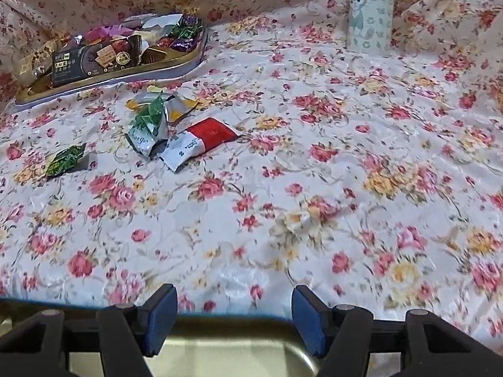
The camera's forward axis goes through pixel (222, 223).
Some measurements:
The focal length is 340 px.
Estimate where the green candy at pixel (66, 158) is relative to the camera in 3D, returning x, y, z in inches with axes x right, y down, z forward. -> (-6.9, -2.0, 12.3)
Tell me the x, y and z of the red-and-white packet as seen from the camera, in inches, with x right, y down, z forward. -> (-1.3, -2.6, 12.2)
